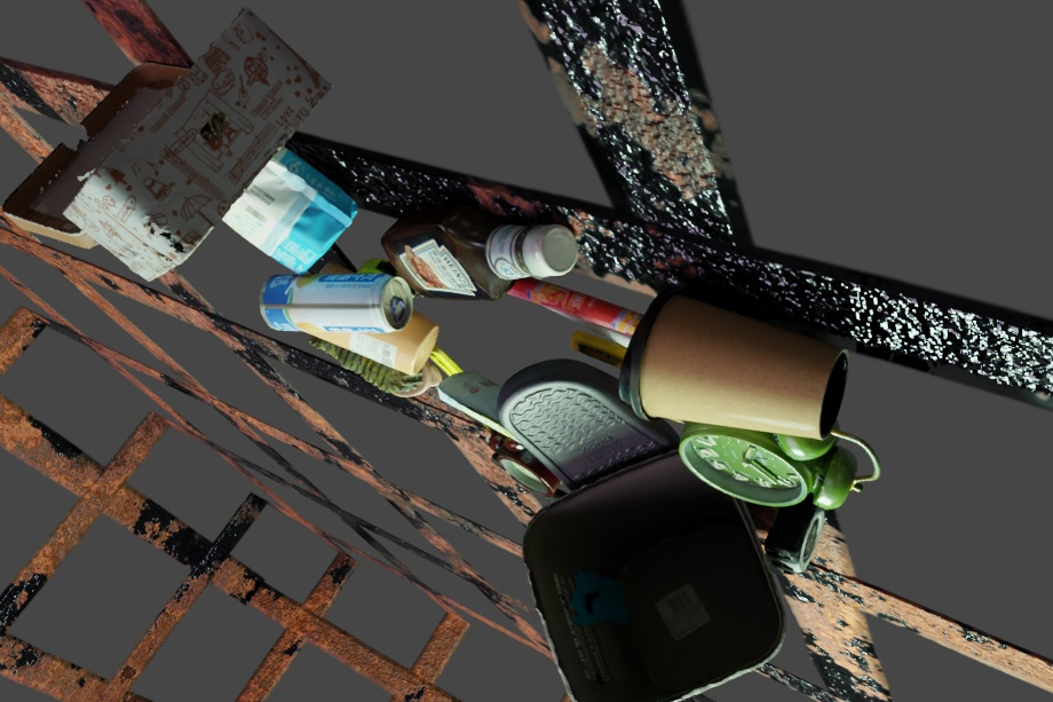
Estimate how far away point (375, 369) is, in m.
1.095
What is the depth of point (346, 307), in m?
0.940
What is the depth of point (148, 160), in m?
0.738
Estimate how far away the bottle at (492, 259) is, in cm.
80.1
